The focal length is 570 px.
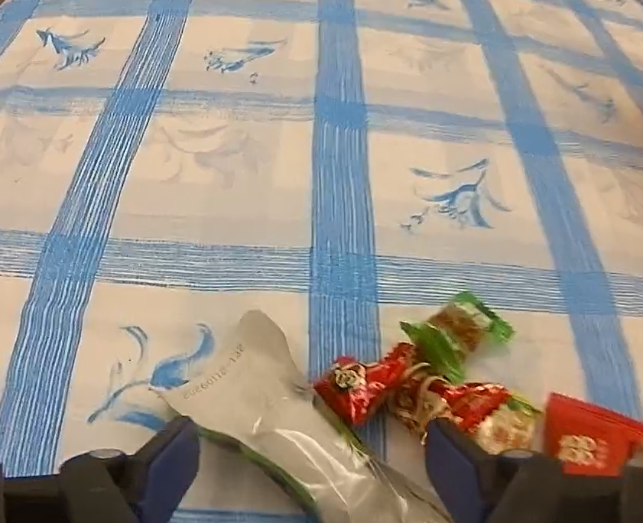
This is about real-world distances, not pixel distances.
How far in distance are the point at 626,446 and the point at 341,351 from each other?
0.118 meters

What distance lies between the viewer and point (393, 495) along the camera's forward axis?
16.5 cm

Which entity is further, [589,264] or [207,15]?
[207,15]

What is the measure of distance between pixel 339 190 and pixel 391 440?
125 mm

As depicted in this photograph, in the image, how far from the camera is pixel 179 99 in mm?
307

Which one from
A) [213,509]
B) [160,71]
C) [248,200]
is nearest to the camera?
[213,509]

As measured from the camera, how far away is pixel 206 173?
273 mm

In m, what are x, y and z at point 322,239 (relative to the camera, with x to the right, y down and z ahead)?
(0.000, -0.010, 0.255)

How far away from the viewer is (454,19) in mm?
405

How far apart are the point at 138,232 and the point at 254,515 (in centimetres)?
13.4

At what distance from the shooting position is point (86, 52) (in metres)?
0.332

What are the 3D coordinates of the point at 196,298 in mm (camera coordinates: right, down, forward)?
(-51, 15, 228)

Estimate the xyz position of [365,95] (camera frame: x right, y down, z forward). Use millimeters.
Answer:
(26, -98, 326)

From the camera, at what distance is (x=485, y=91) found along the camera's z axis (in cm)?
34.6

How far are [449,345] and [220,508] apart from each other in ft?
0.333

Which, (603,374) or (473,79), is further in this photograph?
(473,79)

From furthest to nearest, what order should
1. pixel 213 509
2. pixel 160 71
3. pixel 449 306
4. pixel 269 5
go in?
pixel 269 5 → pixel 160 71 → pixel 449 306 → pixel 213 509

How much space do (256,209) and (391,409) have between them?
113mm

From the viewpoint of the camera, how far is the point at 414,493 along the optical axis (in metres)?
0.171

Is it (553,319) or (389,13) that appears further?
(389,13)

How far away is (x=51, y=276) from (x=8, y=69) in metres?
0.181

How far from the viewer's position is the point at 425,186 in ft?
0.933

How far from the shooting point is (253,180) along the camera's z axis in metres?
0.273
